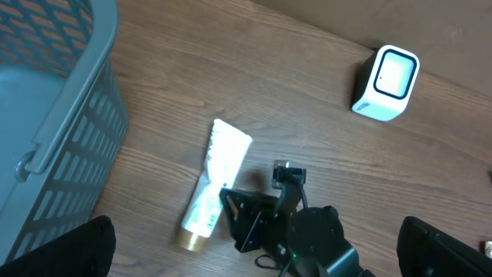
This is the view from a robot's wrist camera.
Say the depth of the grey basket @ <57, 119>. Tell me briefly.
It's roughly 194 mm from the lens.
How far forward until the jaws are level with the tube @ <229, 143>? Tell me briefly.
About 342 mm along the axis.
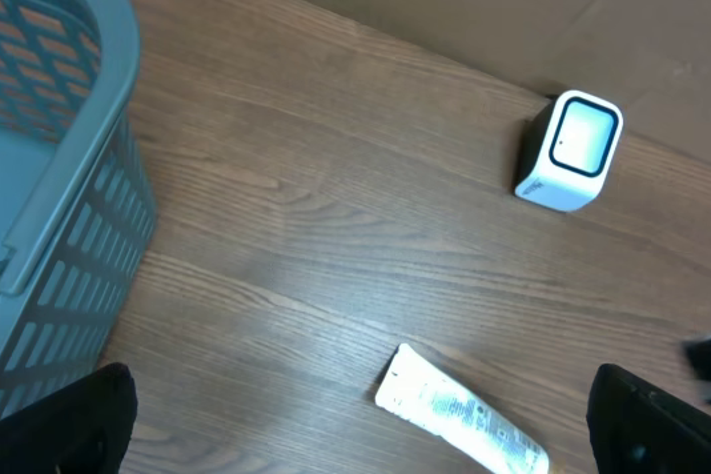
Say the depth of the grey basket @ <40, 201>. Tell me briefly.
It's roughly 194 mm from the lens.
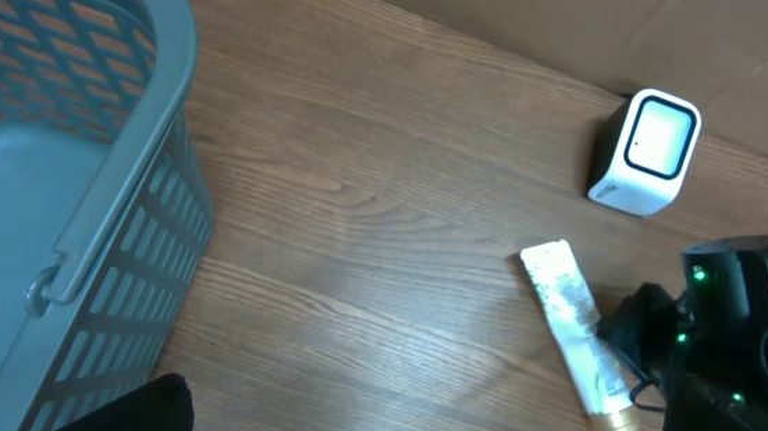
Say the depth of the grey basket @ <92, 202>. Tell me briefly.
It's roughly 195 mm from the lens.
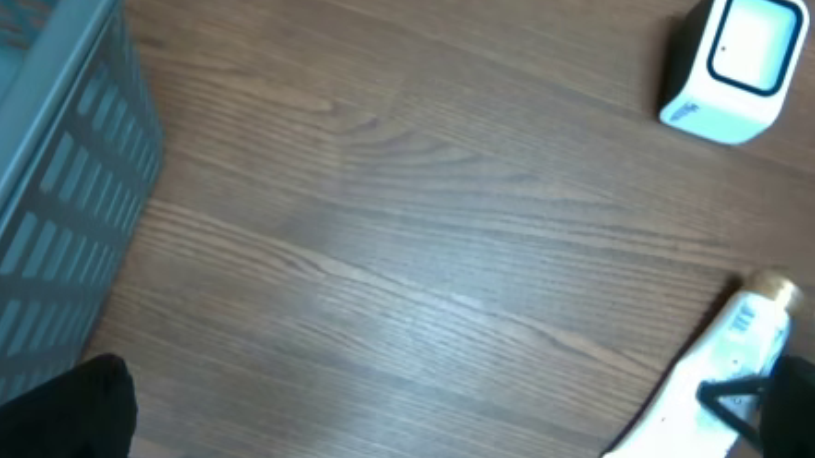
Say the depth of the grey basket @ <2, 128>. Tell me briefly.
It's roughly 194 mm from the lens.
